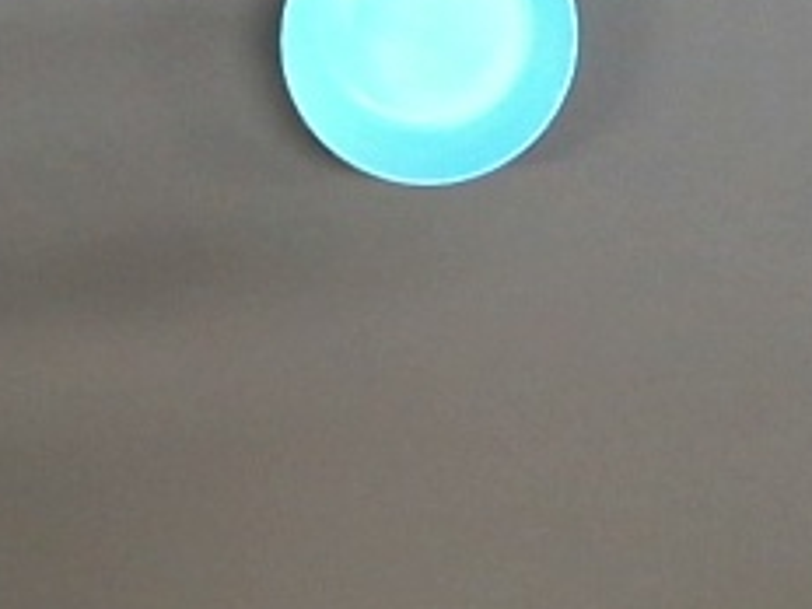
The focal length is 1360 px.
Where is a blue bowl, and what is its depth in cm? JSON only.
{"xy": [432, 12], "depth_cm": 58.1}
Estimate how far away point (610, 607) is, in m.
0.662
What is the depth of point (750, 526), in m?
0.648
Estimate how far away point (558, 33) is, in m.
0.565
